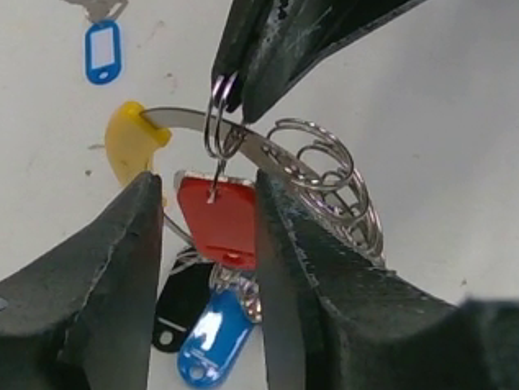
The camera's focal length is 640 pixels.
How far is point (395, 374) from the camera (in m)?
0.04
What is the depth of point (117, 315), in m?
0.07
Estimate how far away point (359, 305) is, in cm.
7.4
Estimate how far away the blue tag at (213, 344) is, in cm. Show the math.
Actual size ~ 3.8 cm
Edge pixels: (191, 383), (238, 303)
Size in pixels = sqrt((238 - 191)**2 + (383 - 303)**2) = 93 px
Depth = focal length * actual size / size in pixels = 640 * 3.8 / 93 = 26.2 cm
